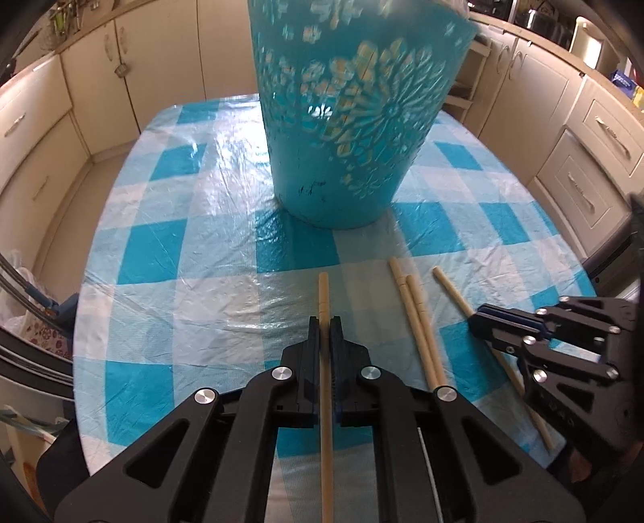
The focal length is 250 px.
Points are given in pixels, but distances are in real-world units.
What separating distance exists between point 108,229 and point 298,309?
18.6 cm

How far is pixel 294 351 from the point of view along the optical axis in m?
0.10

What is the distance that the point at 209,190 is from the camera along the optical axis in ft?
0.63

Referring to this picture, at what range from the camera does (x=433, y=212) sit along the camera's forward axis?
0.666 ft

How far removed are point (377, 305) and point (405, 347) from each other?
3.2 cm

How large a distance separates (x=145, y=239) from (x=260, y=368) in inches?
5.27

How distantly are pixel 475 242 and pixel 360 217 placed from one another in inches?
4.41

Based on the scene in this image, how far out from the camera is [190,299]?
0.14 meters

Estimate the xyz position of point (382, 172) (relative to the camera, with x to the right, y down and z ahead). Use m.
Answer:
(0.037, -0.053, 0.137)

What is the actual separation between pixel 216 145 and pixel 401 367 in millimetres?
263

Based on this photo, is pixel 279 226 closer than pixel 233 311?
No

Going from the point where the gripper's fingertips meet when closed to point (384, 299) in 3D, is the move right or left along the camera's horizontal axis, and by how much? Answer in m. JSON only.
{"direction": "right", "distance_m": 0.041}

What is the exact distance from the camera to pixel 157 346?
121 mm

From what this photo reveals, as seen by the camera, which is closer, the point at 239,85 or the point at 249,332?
the point at 249,332

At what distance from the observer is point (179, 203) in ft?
0.60

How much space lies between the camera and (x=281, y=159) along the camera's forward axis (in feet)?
0.47

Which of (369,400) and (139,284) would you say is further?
(139,284)

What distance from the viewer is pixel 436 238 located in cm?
18.7

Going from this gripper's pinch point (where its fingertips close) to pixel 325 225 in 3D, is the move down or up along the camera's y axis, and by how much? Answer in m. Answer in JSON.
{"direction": "up", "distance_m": 0.061}

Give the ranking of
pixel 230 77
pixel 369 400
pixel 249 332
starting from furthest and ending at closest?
pixel 230 77
pixel 249 332
pixel 369 400

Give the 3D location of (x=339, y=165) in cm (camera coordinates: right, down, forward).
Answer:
(1.0, -5.3, 12.9)

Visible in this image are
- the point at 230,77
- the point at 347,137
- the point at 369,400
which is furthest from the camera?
the point at 230,77

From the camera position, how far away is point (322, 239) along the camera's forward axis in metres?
0.17

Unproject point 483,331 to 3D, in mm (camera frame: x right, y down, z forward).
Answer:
(108, 46, 134)

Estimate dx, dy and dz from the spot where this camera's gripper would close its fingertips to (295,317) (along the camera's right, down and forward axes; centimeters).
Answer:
(-1.4, -0.2, 1.3)

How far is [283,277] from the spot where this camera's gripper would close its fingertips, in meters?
0.04

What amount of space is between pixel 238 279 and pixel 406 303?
10.9cm
